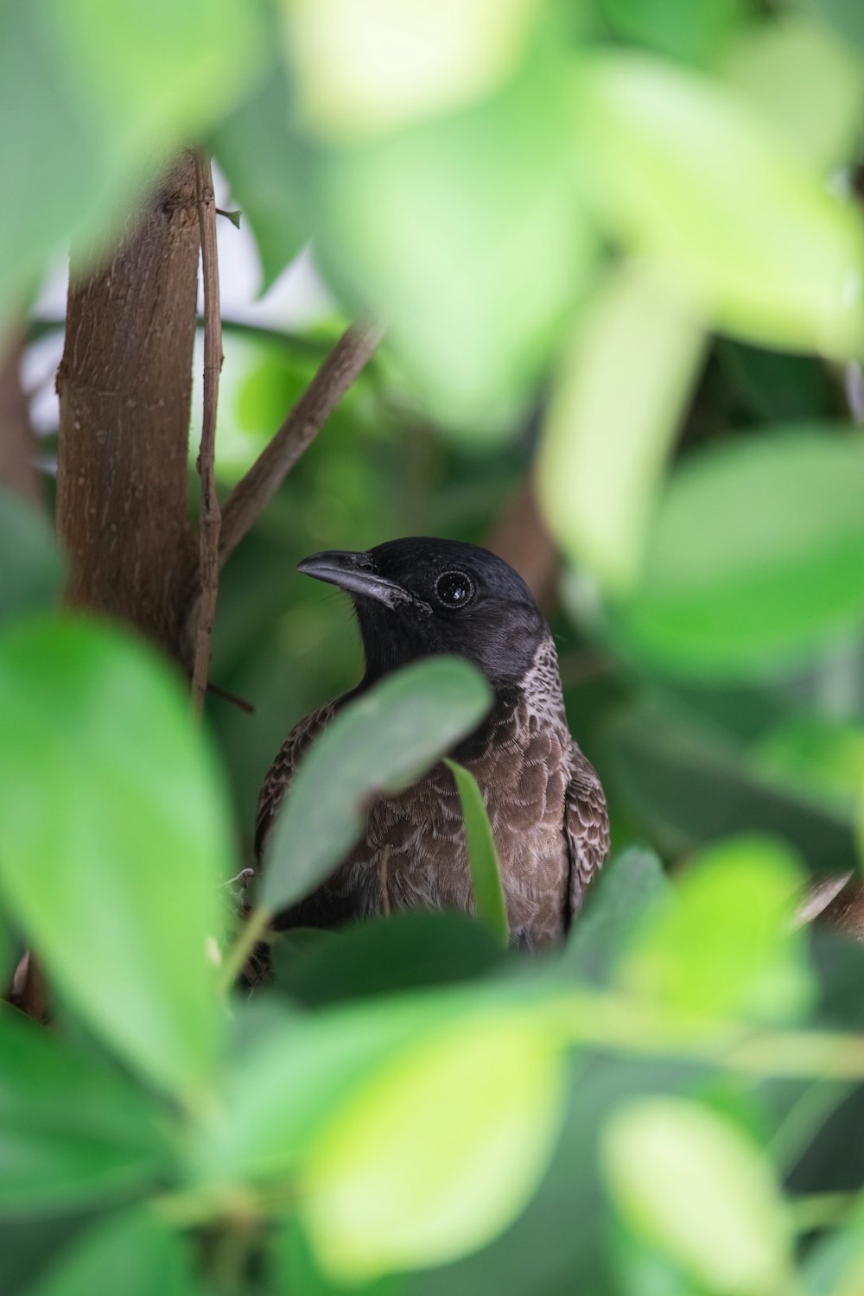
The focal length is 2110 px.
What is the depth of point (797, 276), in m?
0.297
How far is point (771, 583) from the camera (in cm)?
31.5
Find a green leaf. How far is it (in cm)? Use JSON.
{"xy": [464, 244], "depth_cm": 29.6}
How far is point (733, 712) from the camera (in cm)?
34.6
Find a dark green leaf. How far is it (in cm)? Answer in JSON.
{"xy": [367, 766], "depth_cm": 37.4}
